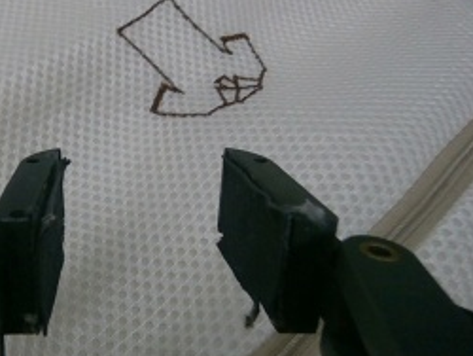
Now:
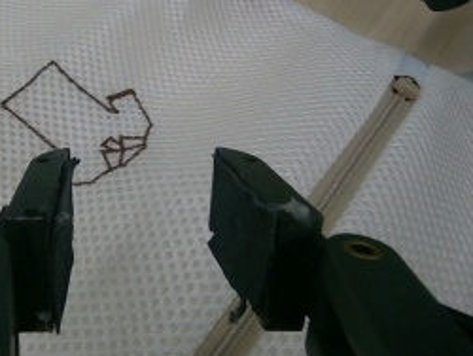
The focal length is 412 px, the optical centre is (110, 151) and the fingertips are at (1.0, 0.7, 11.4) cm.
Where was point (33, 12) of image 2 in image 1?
out of view
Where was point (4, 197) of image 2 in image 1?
[116, 122]
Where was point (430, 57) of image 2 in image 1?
out of view
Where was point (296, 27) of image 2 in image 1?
out of view
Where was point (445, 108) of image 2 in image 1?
out of view
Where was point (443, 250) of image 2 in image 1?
out of view
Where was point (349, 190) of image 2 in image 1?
out of view
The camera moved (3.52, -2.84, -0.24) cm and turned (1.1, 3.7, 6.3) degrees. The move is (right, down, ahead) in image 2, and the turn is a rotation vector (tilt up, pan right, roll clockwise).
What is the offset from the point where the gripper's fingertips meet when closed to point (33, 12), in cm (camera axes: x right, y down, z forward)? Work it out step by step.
In image 1: out of view, so can't triangulate
Depth ≈ 22.5 cm
Right of the camera = (x − centre x) × depth ÷ focal length = (33 − 110) × 22.5 ÷ 412 = -4.2 cm
Down from the camera = (y − centre y) × depth ÷ focal length = (12 − 151) × 22.5 ÷ 412 = -7.6 cm
Offset = (right, down, depth) − fingertips = (-4.2, -7.6, 22.5) − (1.0, 0.7, 11.4) = (-5.2, -8.3, 11.1) cm
Would the fingertips close on that exact spot? no
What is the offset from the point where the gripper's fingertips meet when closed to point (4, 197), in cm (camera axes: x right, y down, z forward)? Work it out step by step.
In image 1: (116, 122)
Lens distortion: small
Corrected for the turn = (116, 122) rotated by (-1.1, -3.7, -6.3) degrees = (87, 131)
Disparity in x = 87 − 4 = 83 px
Pixels from centre = 87 − 110 = -23 px
Depth = (focal length × move right − pixels from centre × move ahead) ÷ disparity = (412 × 3.52 − (-23) × (-0.24)) ÷ 83 = (1450.24 − 5.52) ÷ 83 = 1444.72 ÷ 83 = 17.4 cm
Right of the camera = (x − centre x) × depth ÷ focal length = (4 − 110) × 17.4 ÷ 412 = -4.5 cm
Down from the camera = (y − centre y) × depth ÷ focal length = (197 − 151) × 17.4 ÷ 412 = 1.9 cm
Offset = (right, down, depth) − fingertips = (-4.5, 1.9, 17.4) − (1.0, 0.7, 11.4) = (-5.5, 1.2, 6.0) cm
Would the fingertips close on that exact spot? no
